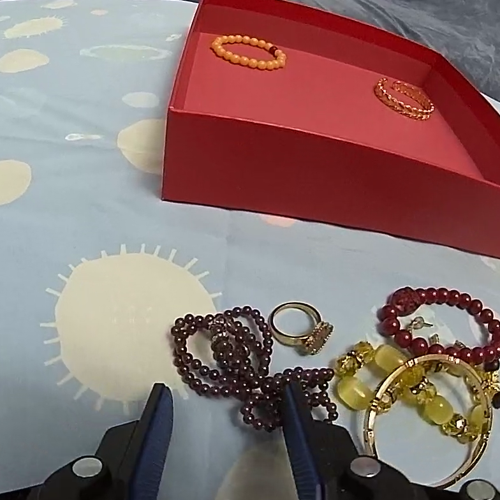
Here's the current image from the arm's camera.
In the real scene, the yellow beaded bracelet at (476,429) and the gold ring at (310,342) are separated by 8.5 cm, point to point.
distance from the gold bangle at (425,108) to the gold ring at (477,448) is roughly 30.1 cm
